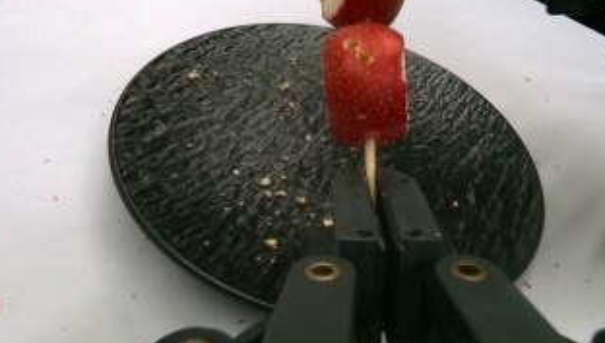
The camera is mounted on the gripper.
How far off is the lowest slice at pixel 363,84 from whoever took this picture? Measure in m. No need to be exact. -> 0.09m
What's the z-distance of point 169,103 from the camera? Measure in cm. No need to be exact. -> 21cm
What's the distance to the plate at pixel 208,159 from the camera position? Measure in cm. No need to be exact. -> 19cm
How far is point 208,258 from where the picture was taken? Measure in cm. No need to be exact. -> 15cm
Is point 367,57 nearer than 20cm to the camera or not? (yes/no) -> yes
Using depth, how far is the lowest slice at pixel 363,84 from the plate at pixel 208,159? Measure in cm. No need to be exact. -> 12cm
